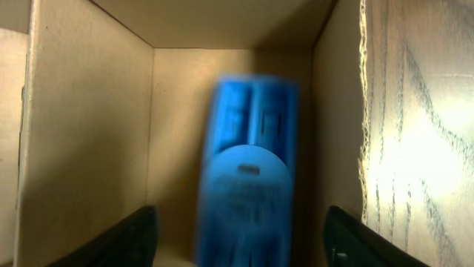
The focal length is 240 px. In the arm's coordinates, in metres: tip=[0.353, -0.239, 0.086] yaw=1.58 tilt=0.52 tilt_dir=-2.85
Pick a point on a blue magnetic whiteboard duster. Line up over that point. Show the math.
Blue magnetic whiteboard duster: at (247, 175)
Spot straight below the gripper: (248, 196)
Offset right in the image ≈ -0.001 m
Offset up in the image ≈ 0.012 m
Image right, in the arm's axes = (cos(yaw), sin(yaw)) = (cos(1.58), sin(1.58)) = (-0.009, 1.000)
Image up, in the arm's axes = (-sin(yaw), cos(yaw)) = (-1.000, -0.009)
Move = offset right × image right + offset up × image up = -0.001 × (-0.009, 1.000) + 0.012 × (-1.000, -0.009) = (-0.012, -0.001) m
New position = tip + move = (0.353, -0.239) + (-0.012, -0.001) = (0.341, -0.240) m
Length of the move = √((-0.012)² + (-0.001)²) = 0.012 m
Lined up before the move (within 0.02 m)? 0.012 < 0.02, so yes
